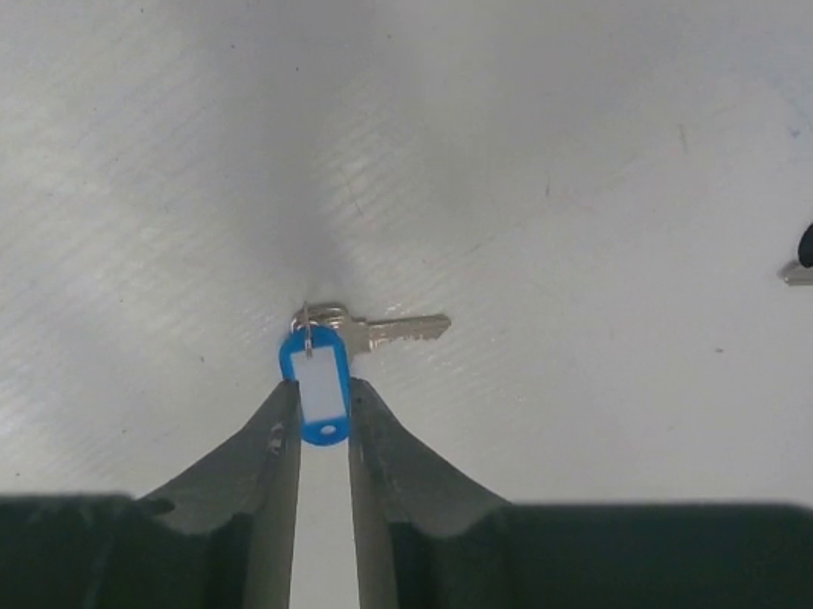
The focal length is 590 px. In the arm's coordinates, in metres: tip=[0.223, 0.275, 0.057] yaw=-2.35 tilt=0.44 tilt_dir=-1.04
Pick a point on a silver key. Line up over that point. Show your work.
Silver key: pixel (362, 334)
Going straight down, the gripper lands at: (307, 316)
Offset right in the picture ≈ 0.018 m
Offset up in the picture ≈ -0.008 m
Picture right, in the arm's axes = (cos(yaw), sin(yaw)) = (cos(-2.35), sin(-2.35)) = (-0.703, -0.711)
Picture up, in the arm's axes = (-sin(yaw), cos(yaw)) = (0.711, -0.703)
Move = offset right × picture right + offset up × picture up = 0.018 × (-0.703, -0.711) + (-0.008) × (0.711, -0.703) = (-0.018, -0.007) m
New position = tip + move = (0.223, 0.275) + (-0.018, -0.007) = (0.205, 0.268) m
Distance to move = √((-0.018)² + (-0.007)²) = 0.019 m
Lined up before moving (within 0.02 m)? 0.019 < 0.02, so yes
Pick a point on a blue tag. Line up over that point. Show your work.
Blue tag: pixel (321, 372)
Going straight down, the gripper lands at: (307, 316)
Offset right in the picture ≈ 0.004 m
Offset up in the picture ≈ -0.021 m
Picture right, in the arm's axes = (cos(yaw), sin(yaw)) = (cos(-2.35), sin(-2.35)) = (-0.703, -0.711)
Picture up, in the arm's axes = (-sin(yaw), cos(yaw)) = (0.711, -0.703)
Move = offset right × picture right + offset up × picture up = 0.004 × (-0.703, -0.711) + (-0.021) × (0.711, -0.703) = (-0.018, 0.012) m
New position = tip + move = (0.223, 0.275) + (-0.018, 0.012) = (0.205, 0.287) m
Distance to move = √((-0.018)² + 0.012²) = 0.022 m
Lined up before moving (within 0.02 m)? 0.022 ≥ 0.02, so no
